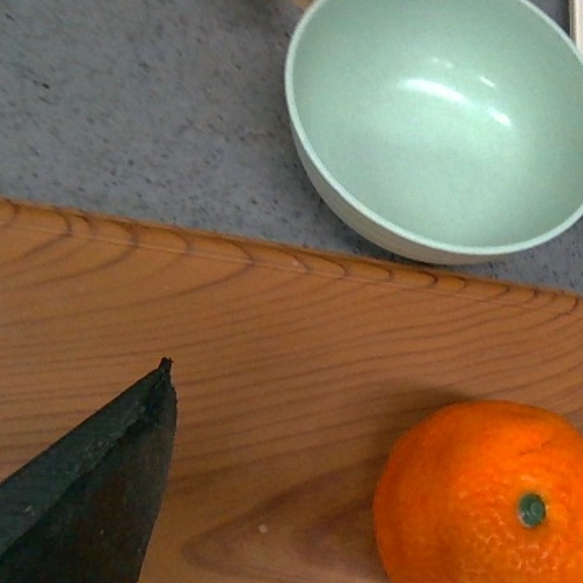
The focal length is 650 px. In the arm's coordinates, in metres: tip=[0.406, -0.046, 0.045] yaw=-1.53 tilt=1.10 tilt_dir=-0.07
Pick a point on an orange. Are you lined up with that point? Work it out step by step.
Orange: pixel (493, 520)
Going straight down, the gripper lands at: (305, 554)
Offset right in the image ≈ 0.043 m
Offset up in the image ≈ 0.000 m
Image right, in the arm's axes = (cos(yaw), sin(yaw)) = (cos(-1.53), sin(-1.53)) = (0.041, -0.999)
Image up, in the arm's axes = (-sin(yaw), cos(yaw)) = (0.999, 0.041)
Move = offset right × image right + offset up × image up = 0.043 × (0.041, -0.999) + 0.000 × (0.999, 0.041) = (0.002, -0.043) m
Goal = tip + move = (0.406, -0.046) + (0.002, -0.043) = (0.408, -0.089) m
Length of the move = √(0.002² + (-0.043)²) = 0.043 m
Lined up (within 0.02 m)? 0.043 ≥ 0.02, so no
